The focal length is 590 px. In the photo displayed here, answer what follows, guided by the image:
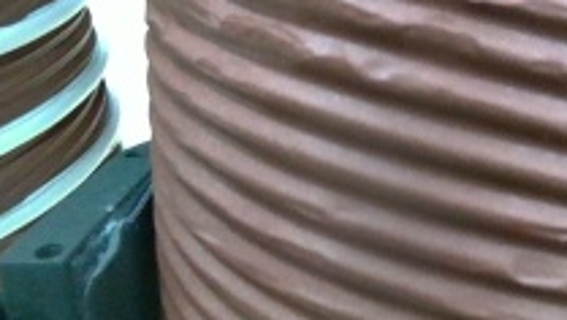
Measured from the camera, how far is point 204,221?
64 millimetres

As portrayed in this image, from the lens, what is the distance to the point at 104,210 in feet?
0.26

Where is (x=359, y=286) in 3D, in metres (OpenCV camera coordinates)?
(0.007, 0.012, 0.055)

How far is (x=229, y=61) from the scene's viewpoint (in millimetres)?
57

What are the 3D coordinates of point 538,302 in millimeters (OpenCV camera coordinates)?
(22, 13, 50)

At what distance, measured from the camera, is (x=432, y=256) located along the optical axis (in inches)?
2.04

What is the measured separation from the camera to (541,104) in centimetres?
4.6

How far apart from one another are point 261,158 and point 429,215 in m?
0.02

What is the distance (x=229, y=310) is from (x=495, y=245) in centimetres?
2.9

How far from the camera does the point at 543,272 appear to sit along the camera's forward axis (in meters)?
0.05

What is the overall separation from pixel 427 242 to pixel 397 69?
0.02 meters

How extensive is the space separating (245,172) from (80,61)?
7.2cm

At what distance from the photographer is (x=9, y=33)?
0.10 meters

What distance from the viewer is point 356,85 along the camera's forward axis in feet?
0.17

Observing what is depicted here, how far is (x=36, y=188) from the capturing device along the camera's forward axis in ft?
0.37

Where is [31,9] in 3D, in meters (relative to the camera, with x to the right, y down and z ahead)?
(-0.041, -0.025, 0.103)

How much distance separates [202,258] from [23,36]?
0.06 m
